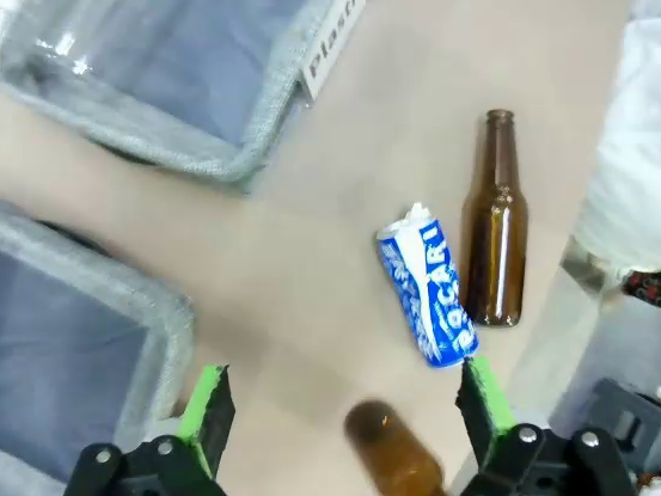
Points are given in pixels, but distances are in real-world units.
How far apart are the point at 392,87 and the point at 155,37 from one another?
0.210 meters

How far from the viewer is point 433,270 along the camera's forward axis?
1.095 feet

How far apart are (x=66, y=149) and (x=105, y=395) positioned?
212mm

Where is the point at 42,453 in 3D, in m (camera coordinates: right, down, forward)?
(-0.277, 0.196, 0.314)

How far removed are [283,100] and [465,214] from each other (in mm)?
218

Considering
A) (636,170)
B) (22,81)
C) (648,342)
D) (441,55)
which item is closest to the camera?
(22,81)

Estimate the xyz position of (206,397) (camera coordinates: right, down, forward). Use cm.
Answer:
(-3.6, 4.3, 11.7)

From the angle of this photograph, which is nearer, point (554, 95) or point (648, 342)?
point (554, 95)

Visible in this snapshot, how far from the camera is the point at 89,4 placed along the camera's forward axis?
28.4 centimetres

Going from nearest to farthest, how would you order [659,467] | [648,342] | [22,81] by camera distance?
[22,81], [659,467], [648,342]

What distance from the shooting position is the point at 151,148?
0.229 metres

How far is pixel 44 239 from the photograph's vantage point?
0.242m

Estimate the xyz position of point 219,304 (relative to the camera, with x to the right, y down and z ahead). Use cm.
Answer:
(-9.2, 4.6, 34.7)

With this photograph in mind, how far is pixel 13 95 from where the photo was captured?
0.221 metres

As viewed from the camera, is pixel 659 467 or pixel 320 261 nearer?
pixel 320 261

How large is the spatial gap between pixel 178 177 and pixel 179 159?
0.108 m

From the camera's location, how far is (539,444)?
0.087m

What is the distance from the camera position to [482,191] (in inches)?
14.04

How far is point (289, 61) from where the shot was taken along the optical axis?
234mm

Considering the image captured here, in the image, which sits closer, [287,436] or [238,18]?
[238,18]

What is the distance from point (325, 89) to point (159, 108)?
139 mm

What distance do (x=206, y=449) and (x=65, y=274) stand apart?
27.9 centimetres

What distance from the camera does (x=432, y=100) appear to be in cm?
36.7
